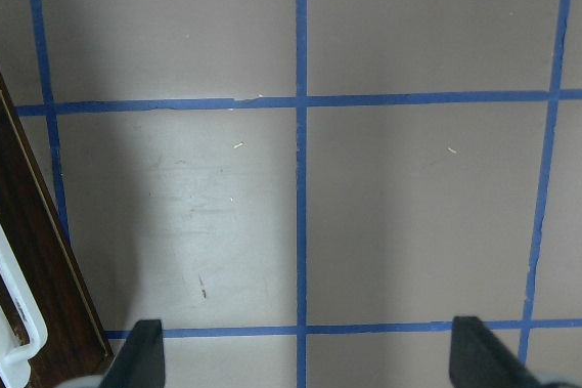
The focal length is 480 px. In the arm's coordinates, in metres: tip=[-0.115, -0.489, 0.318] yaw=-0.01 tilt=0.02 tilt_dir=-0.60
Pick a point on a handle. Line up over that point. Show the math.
Handle: pixel (8, 356)
Spot straight below the gripper: (285, 182)
Error right in the image ≈ -0.194 m
Error up in the image ≈ -0.091 m
Image right, in the arm's axes = (cos(yaw), sin(yaw)) = (cos(-0.01), sin(-0.01)) = (1.000, -0.010)
Image up, in the arm's axes = (-sin(yaw), cos(yaw)) = (0.010, 1.000)
Move = error right * image right + error up * image up = -0.194 * (1.000, -0.010) + (-0.091) * (0.010, 1.000) = (-0.195, -0.089) m
Target = tip + move = (-0.115, -0.489) + (-0.195, -0.089) = (-0.310, -0.578) m
Distance to move = sqrt((-0.195)^2 + (-0.089)^2) = 0.214 m
Already lined up (within 0.02 m)? 0.214 >= 0.02, so no
